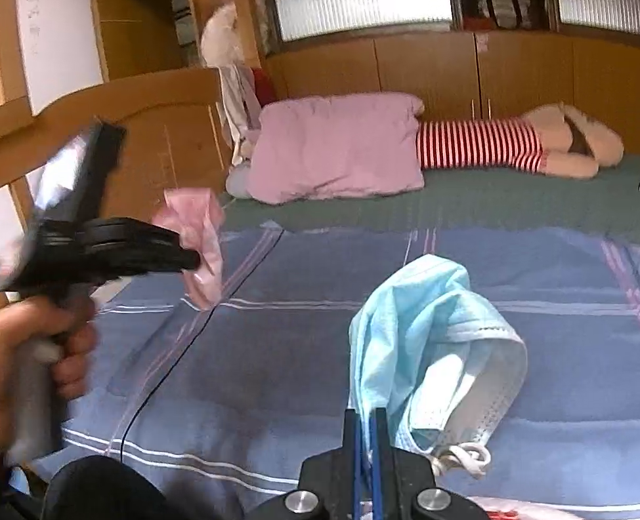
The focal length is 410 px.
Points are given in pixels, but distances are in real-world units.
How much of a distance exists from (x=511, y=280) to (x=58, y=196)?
1.919ft

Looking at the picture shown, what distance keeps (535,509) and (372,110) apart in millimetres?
1188

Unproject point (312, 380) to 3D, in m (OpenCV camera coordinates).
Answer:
(-0.010, 0.141, 0.464)

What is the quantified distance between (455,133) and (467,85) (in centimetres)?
37.7

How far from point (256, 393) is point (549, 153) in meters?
1.089

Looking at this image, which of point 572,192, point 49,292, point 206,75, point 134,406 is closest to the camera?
point 49,292

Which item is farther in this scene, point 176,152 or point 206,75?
point 206,75

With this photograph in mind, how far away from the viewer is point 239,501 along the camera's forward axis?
0.333 meters

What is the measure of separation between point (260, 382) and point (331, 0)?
1594 mm

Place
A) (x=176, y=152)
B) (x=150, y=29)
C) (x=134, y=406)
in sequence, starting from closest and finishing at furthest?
(x=134, y=406) → (x=176, y=152) → (x=150, y=29)

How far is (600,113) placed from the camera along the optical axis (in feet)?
4.112

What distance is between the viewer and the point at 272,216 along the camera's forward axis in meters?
1.061

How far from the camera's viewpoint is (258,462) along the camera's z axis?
0.367m

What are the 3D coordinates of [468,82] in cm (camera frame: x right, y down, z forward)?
(54.6, -71.1, 139.2)

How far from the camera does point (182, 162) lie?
3.698ft

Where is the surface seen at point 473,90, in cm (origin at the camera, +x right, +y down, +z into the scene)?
(56.9, -68.0, 139.9)

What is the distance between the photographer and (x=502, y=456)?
30.9cm

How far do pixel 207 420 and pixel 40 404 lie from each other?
272mm

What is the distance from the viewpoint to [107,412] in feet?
1.541

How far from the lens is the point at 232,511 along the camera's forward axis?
327mm

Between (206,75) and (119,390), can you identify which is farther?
(206,75)

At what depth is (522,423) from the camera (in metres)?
0.337

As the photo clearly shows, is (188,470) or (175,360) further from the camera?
(175,360)
